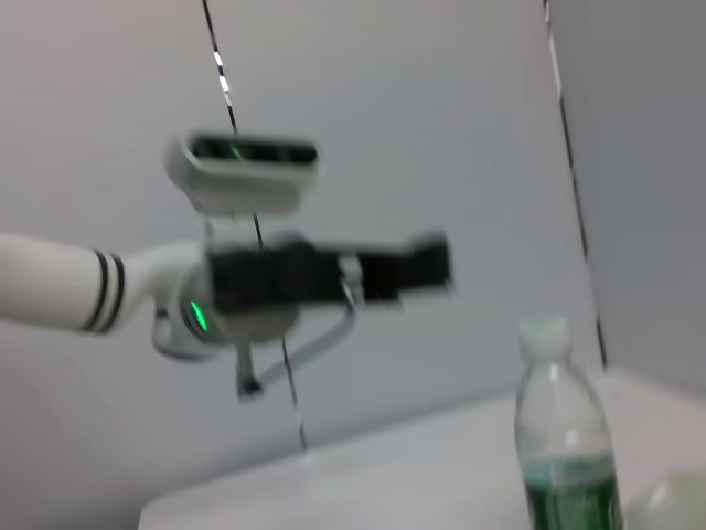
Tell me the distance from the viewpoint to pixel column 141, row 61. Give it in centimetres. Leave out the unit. 73.7
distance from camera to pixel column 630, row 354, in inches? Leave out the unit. 32.4
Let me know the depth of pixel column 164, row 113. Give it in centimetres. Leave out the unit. 74.7
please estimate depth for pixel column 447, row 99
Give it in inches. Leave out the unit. 31.9
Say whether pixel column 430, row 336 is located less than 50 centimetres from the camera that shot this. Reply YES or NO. NO
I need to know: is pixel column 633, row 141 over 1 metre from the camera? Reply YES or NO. NO
